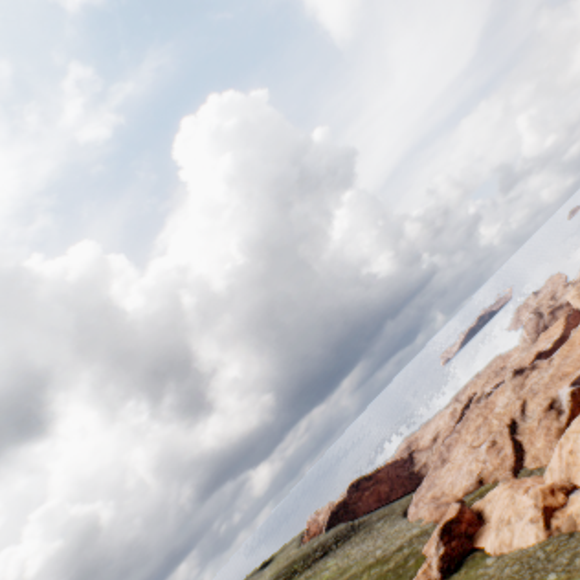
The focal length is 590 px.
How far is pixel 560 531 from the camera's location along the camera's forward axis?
43.3m

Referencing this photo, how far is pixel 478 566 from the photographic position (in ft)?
160

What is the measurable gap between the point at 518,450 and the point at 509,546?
83.8 ft

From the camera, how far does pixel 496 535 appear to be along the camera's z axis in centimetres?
5006

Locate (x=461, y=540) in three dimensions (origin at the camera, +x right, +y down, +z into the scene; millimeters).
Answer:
(16763, 24104, 55685)

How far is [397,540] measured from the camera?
70.9 metres

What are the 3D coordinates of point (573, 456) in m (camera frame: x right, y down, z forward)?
(25.50, 14.85, 50.71)

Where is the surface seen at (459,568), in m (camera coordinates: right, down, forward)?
(15.17, 24.47, 50.99)

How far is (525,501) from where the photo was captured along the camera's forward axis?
48.1 m

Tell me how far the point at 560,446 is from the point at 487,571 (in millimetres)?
14571

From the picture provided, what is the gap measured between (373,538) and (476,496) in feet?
57.7

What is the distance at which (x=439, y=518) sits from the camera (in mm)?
68619

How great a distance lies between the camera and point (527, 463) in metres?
67.8

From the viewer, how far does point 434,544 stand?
55.3 metres

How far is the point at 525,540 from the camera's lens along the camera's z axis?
45.5 metres
